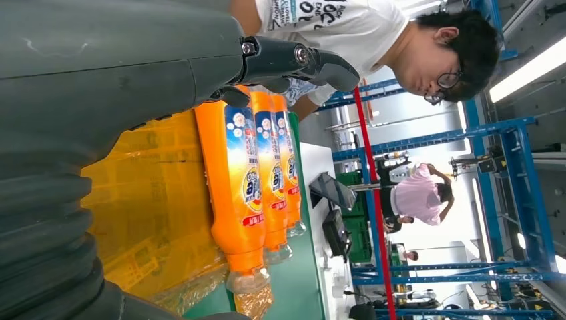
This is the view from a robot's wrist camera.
[request] Pixel x=155, y=297 — depth?
A) 17.4 cm B) 31.5 cm C) 57.2 cm
[reply] B
